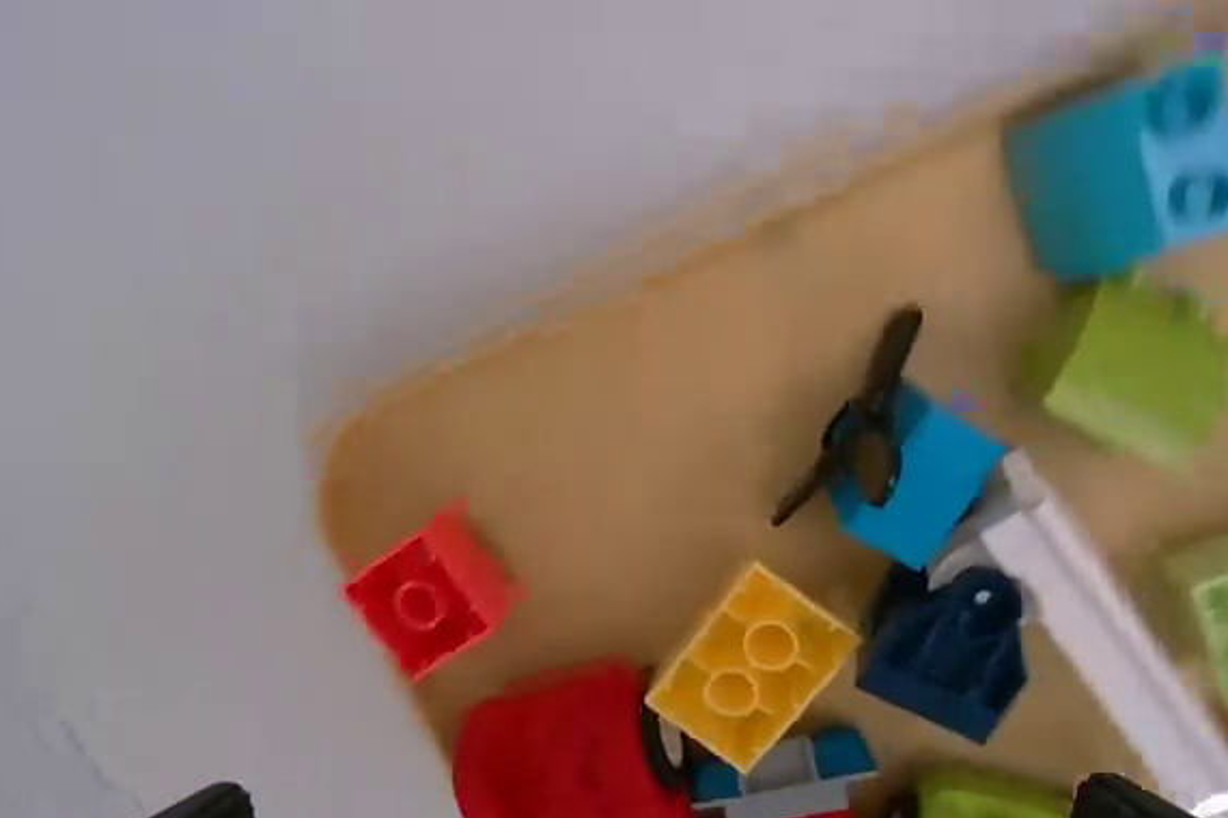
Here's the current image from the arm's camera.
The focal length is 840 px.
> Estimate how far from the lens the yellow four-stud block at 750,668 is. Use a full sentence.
The z-distance from the camera to the yellow four-stud block at 750,668 is 21.2 centimeters.
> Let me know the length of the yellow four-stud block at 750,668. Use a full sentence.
Taking its longest dimension, the yellow four-stud block at 750,668 measures about 4.7 centimeters.
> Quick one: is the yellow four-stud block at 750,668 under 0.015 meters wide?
no
